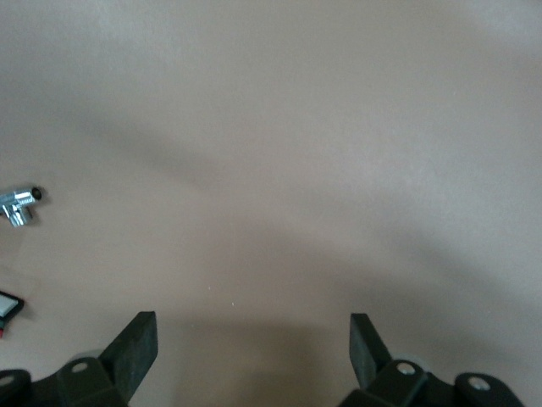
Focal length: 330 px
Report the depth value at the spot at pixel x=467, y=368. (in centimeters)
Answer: I'd say 45.5 cm.
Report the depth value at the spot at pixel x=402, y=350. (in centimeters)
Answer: I'd say 44.1 cm.
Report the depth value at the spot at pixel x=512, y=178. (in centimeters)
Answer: I'd say 38.2 cm.
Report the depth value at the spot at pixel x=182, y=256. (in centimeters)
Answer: I'd say 38.6 cm.
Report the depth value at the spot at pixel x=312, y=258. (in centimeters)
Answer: I'd say 39.6 cm.
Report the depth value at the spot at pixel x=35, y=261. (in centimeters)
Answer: I'd say 37.7 cm.
